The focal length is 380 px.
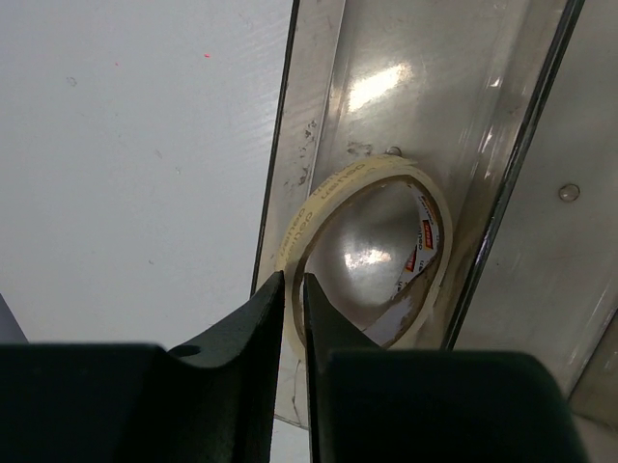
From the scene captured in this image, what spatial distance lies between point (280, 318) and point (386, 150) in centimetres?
9.4

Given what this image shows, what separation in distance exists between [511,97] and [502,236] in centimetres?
6.2

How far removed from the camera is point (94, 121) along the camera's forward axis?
22.2 centimetres

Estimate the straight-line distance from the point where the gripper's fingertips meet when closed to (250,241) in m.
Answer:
0.073

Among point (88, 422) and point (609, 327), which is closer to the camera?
point (88, 422)

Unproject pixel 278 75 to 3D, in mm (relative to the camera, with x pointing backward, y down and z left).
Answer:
(-183, -77, 14)

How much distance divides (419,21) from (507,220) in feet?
0.315

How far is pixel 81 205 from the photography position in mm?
245

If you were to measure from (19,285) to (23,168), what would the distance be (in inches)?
3.85

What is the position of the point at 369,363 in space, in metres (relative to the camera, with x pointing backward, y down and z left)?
(-0.033, 0.011, -0.005)

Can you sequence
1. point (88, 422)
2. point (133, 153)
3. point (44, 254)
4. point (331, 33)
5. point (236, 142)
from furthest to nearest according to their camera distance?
1. point (44, 254)
2. point (133, 153)
3. point (236, 142)
4. point (331, 33)
5. point (88, 422)

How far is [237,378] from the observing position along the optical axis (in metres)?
0.065

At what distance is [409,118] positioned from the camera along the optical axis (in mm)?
171

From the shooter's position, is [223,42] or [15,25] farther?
[15,25]

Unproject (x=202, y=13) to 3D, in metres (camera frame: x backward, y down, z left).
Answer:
(-0.184, -0.108, 0.052)

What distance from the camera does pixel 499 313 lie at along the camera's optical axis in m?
0.187

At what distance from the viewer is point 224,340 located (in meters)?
0.082

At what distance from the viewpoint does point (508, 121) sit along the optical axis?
160mm

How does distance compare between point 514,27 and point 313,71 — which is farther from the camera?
point 313,71

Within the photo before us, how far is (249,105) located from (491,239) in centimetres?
13.5

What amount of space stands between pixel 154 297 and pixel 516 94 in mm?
235

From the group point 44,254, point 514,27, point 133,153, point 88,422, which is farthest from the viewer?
point 44,254

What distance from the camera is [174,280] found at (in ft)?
0.792

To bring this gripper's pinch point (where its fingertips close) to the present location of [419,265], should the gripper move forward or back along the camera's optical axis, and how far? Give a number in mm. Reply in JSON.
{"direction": "forward", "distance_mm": 32}

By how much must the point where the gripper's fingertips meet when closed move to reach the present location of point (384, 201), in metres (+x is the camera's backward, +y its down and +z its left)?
(-0.036, -0.034, -0.044)

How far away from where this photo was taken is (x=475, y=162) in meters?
0.169

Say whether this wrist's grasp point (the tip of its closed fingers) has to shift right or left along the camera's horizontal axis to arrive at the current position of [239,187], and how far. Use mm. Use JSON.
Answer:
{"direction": "left", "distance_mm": 31}
